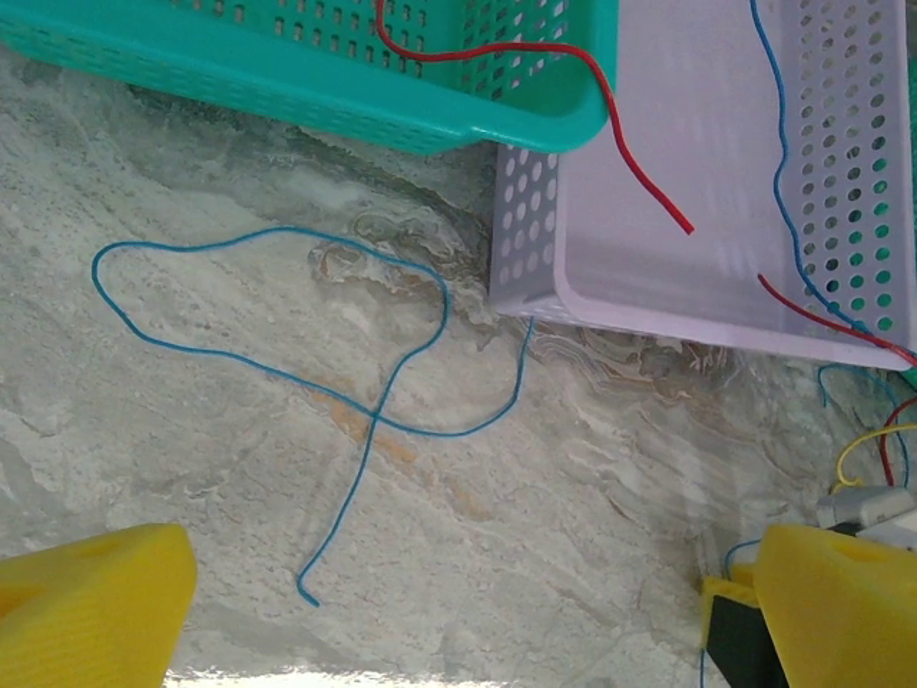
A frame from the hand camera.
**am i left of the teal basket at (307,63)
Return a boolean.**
False

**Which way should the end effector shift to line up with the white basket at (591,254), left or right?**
Right

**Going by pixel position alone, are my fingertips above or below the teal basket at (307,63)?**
Below

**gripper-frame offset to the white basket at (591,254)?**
7.1 centimetres to the right, then 2.4 centimetres down, then 25.8 centimetres forward

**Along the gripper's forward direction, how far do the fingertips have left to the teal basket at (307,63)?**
12.3 centimetres

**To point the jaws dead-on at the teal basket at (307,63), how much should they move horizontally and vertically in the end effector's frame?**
5.1 centimetres to the left, then 7.6 centimetres up

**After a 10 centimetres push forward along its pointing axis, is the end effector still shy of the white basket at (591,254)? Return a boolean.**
True

